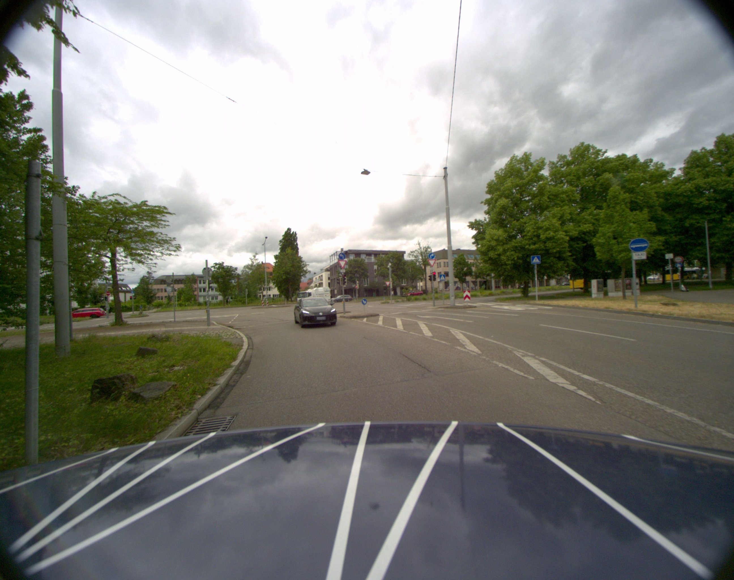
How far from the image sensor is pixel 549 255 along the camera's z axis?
73.6 ft

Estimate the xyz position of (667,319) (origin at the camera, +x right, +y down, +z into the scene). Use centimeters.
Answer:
(1071, 94, 922)

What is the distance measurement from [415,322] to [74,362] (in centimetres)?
1229

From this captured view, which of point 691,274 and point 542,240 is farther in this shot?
point 691,274

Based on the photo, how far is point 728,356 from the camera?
522 cm

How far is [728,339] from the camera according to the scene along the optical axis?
651 cm

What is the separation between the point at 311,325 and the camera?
12.5 meters

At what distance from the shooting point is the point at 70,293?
752 centimetres

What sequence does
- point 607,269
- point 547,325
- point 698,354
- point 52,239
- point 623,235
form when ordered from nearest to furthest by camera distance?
point 698,354 → point 52,239 → point 547,325 → point 623,235 → point 607,269

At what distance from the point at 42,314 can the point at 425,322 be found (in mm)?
13711

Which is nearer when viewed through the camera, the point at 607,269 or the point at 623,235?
the point at 623,235

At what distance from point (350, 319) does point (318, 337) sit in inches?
230

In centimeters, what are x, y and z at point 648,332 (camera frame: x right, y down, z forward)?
(834, 119, 768)

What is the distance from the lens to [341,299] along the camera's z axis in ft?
176

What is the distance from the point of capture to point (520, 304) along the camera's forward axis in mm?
19961

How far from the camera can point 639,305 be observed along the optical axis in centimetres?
1393

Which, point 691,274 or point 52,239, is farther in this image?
point 691,274

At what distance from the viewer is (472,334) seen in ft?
29.1

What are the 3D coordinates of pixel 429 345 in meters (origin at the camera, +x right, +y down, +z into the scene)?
(1.82, 1.55, 7.66)

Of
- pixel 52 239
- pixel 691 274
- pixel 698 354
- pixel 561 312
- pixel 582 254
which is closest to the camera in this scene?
pixel 698 354

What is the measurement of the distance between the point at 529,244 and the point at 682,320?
1494 centimetres

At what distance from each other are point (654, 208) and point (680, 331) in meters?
26.7

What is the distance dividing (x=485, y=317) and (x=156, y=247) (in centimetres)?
2530
